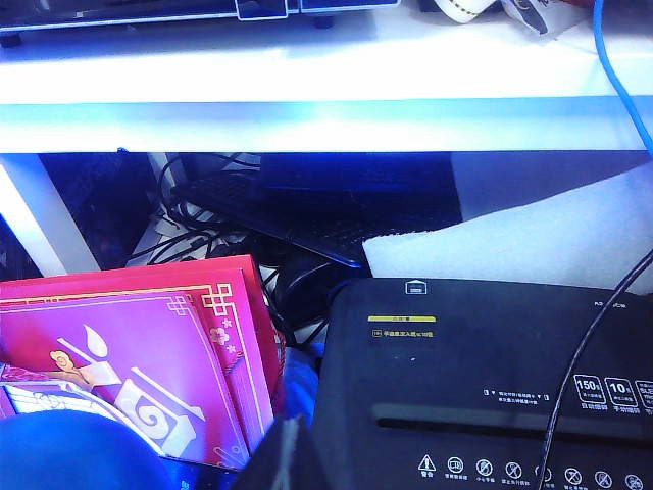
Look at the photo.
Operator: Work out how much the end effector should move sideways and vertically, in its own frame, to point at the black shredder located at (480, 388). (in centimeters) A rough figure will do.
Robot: 13 cm right; 24 cm down.
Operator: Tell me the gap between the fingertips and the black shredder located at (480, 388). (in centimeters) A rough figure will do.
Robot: ~35 cm.
